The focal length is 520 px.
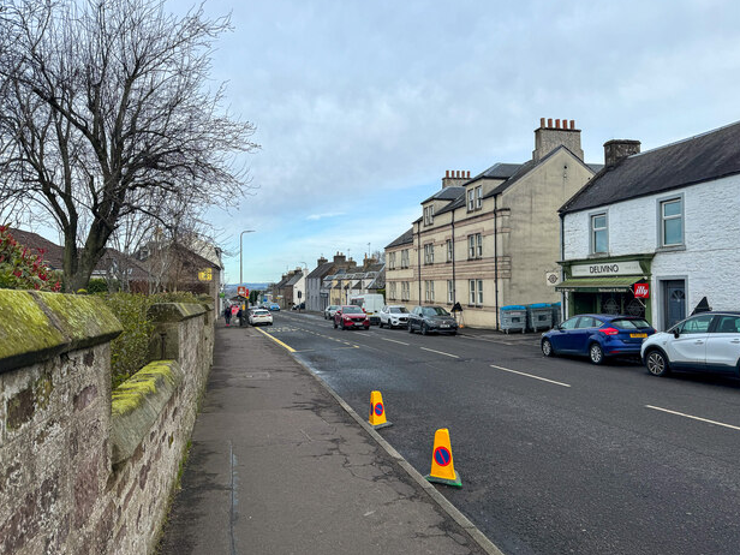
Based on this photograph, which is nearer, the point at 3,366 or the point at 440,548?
the point at 3,366

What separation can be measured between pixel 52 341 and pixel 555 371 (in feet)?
46.1

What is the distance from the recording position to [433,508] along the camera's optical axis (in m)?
5.06

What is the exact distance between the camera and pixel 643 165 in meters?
22.8

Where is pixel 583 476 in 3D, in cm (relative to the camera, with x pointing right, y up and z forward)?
(248, -231, 601)

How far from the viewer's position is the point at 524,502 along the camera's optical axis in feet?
17.5

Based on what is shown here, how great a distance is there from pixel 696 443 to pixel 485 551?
4.65 meters

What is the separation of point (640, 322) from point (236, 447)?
43.9 feet

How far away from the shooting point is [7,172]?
8.01 meters

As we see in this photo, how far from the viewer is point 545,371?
46.9 feet

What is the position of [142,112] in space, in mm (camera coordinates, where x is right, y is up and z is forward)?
(-4463, 3237, 10161)

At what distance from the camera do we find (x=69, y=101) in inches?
355

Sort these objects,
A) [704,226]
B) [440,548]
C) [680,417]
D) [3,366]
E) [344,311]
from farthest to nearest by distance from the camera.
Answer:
1. [344,311]
2. [704,226]
3. [680,417]
4. [440,548]
5. [3,366]

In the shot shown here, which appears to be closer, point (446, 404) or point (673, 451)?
point (673, 451)

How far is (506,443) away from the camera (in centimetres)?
740

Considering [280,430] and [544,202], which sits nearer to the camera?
[280,430]

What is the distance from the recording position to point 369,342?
24510 mm

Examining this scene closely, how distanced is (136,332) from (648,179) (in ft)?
70.4

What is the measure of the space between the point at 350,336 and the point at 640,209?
1570 cm

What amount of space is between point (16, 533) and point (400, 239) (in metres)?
47.9

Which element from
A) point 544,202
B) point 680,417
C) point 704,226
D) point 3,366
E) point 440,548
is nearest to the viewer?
point 3,366

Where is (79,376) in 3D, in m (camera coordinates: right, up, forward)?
(-1.33, -0.46, 2.37)

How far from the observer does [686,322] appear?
12.7 meters
